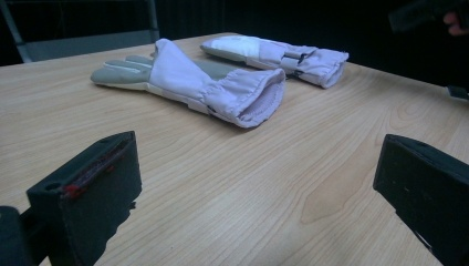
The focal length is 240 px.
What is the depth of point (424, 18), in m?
0.279
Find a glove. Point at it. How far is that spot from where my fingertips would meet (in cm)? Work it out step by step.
Where the fingertips would meet: at (255, 149), depth ≈ 11.4 cm
Glove: at (306, 62), depth ≈ 34.8 cm
Forward = object depth - fingertip depth = 34.8 - 11.4 = 23.4 cm
Right of the fingertips ≈ 9.5 cm
Down from the fingertips ≈ -11.0 cm
Total distance = sqrt(forward^2 + right^2 + down^2) = sqrt(23.4^2 + 9.5^2 + (-11.0)^2) = 27.5 cm
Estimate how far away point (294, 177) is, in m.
0.190
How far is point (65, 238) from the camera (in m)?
0.055
